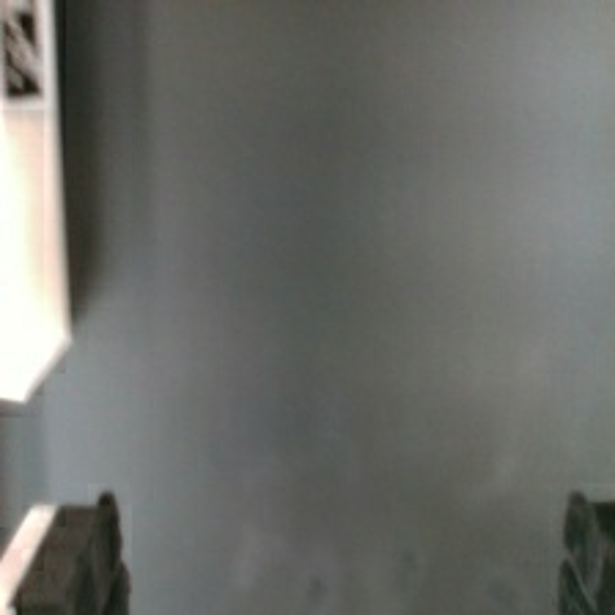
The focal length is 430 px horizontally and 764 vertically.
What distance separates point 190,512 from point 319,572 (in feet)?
0.18

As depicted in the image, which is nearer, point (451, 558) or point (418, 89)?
point (418, 89)

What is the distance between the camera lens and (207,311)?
16.4 cm

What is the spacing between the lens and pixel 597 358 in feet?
0.55

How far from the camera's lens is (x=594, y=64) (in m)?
0.15

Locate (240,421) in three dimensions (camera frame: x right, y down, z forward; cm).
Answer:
(-2.8, 2.7, 17.2)

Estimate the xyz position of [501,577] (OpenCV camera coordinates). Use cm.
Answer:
(8.0, 6.6, 18.4)

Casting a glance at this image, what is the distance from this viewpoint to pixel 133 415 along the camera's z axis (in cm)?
17.2

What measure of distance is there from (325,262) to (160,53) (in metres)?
0.07

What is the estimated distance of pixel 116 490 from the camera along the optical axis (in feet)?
0.58

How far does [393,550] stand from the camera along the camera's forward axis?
18.2 centimetres

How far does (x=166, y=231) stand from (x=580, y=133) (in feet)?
0.49

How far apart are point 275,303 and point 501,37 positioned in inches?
3.73

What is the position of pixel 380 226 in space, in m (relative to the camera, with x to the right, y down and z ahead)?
(0.025, -0.016, 0.160)

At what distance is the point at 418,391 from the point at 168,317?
9.8 cm

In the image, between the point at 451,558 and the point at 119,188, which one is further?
the point at 451,558

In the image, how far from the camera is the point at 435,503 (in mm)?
178

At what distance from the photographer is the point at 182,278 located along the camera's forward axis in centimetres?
16.2

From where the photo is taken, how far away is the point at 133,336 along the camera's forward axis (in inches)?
6.53

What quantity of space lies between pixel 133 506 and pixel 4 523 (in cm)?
5.5
